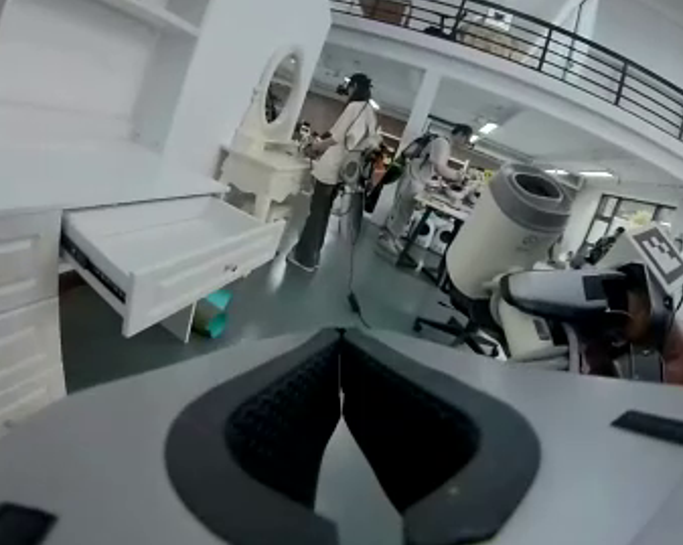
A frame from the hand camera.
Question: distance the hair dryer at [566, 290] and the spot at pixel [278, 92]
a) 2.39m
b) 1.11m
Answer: a

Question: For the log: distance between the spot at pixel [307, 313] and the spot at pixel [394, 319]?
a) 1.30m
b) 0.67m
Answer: b

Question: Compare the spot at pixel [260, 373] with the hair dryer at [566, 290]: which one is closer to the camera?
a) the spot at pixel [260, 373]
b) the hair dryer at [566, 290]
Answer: a

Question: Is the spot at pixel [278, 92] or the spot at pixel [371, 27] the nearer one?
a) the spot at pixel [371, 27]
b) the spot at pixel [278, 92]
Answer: b

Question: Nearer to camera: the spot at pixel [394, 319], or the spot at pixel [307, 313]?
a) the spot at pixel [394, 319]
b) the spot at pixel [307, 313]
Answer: b

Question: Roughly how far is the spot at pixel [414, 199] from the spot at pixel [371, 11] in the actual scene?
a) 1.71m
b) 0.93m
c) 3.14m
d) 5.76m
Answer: c

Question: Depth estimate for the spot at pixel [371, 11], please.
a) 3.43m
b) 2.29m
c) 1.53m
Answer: a

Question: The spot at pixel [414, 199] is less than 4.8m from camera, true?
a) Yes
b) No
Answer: a

